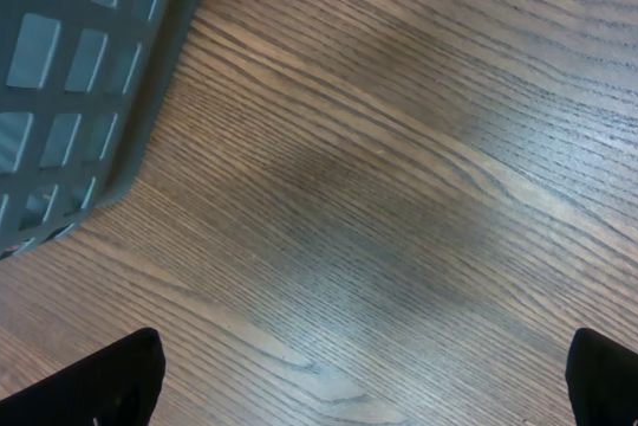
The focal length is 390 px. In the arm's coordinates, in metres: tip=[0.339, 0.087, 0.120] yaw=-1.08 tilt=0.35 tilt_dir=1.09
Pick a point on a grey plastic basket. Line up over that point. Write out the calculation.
Grey plastic basket: at (65, 140)
Spot straight below the gripper: (403, 236)
Error right in the picture ≈ -0.152 m
Error up in the picture ≈ 0.052 m
Picture right, in the arm's axes = (cos(yaw), sin(yaw)) = (cos(-1.08), sin(-1.08)) = (0.471, -0.882)
Picture up, in the arm's axes = (-sin(yaw), cos(yaw)) = (0.882, 0.471)
Move = error right · picture right + error up · picture up = -0.152 · (0.471, -0.882) + 0.052 · (0.882, 0.471) = (-0.026, 0.159) m
Target = tip + move = (0.339, 0.087) + (-0.026, 0.159) = (0.313, 0.246) m
Length of the move = √((-0.026)² + 0.159²) = 0.161 m
Lined up to begin with (within 0.02 m)? 0.161 ≥ 0.02, so no
